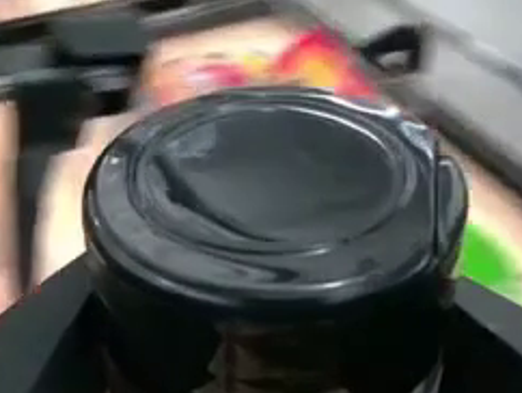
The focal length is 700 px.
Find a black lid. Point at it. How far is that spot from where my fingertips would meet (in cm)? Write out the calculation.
Where the fingertips would meet: pixel (265, 287), depth ≈ 10.9 cm
Black lid: pixel (275, 208), depth ≈ 8.1 cm
Ahead = object depth − fingertip depth = 8.1 − 10.9 = -2.8 cm
Right of the fingertips ≈ -0.2 cm
Down from the fingertips ≈ -1.4 cm
Distance = √(ahead² + right² + down²) = √((-2.8)² + (-0.2)² + (-1.4)²) = 3.1 cm
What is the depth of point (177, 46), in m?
0.68
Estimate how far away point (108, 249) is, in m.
0.08
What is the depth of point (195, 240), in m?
0.08
